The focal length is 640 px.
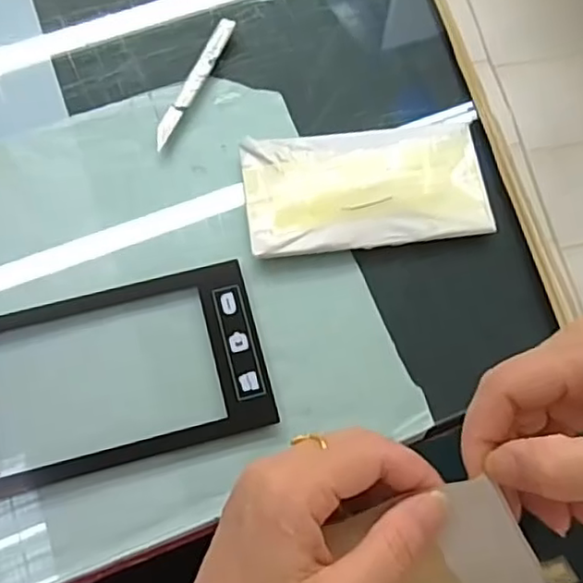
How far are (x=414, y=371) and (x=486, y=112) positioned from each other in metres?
0.182

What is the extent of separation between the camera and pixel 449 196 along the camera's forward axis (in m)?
0.398

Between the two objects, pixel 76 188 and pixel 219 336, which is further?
pixel 76 188

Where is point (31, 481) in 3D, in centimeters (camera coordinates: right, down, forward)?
(-14.0, 10.3, 34.5)

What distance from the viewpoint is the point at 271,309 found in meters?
0.382

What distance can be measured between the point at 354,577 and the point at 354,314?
0.595 ft

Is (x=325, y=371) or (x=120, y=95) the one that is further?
(x=120, y=95)

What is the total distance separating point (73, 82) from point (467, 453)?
350mm

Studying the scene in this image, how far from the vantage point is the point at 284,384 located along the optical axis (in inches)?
14.57

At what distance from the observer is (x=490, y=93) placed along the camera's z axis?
0.428 m

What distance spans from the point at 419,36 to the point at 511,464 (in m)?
0.322

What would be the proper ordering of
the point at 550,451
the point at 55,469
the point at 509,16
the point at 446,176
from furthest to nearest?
the point at 509,16, the point at 446,176, the point at 55,469, the point at 550,451

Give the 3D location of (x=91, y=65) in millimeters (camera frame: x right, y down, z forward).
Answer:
(-138, -155, 435)

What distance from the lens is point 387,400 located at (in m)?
0.372

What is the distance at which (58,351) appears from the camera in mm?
364

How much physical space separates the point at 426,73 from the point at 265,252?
175 millimetres

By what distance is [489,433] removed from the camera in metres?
0.242

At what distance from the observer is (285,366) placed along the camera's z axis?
1.225 feet

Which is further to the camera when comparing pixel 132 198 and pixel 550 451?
pixel 132 198

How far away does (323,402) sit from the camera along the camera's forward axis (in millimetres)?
370

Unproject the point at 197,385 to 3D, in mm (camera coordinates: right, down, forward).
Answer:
(-53, 53, 361)

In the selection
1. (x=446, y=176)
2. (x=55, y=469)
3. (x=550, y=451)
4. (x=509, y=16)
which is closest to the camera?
(x=550, y=451)

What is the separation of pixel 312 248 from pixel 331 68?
14.0cm
